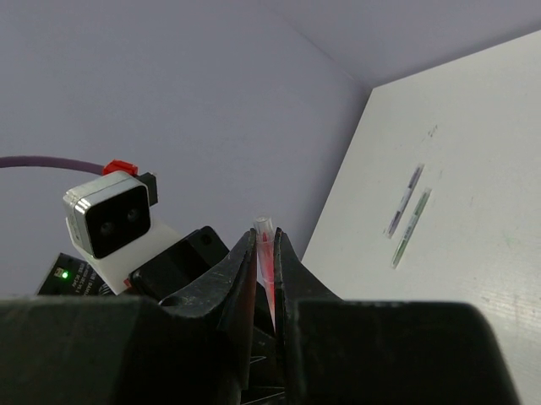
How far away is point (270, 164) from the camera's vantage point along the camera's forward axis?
2.652ft

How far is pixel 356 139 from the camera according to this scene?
0.85 meters

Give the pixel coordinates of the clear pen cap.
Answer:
(264, 226)

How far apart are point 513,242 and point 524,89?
26.0cm

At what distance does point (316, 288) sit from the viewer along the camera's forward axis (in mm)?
87

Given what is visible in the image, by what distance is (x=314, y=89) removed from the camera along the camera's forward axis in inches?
33.79

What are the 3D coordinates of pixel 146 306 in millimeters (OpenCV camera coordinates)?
(-16, 13, 40)

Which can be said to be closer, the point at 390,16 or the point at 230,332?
the point at 230,332

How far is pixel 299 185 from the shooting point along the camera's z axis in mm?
846

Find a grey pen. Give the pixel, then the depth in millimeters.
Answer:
(406, 200), 622 millimeters

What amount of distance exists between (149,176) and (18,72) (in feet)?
1.85

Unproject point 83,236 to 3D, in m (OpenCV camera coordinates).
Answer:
(-0.114, 0.021, 0.194)

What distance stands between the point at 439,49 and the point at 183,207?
2.077 feet

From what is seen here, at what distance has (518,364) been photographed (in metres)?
0.03

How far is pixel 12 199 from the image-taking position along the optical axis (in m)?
0.59

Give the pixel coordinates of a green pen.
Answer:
(412, 229)

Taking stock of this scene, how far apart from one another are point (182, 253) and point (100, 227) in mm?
52

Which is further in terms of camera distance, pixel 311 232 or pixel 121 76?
pixel 311 232

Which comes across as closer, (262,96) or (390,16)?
(390,16)

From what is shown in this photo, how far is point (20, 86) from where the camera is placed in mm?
586
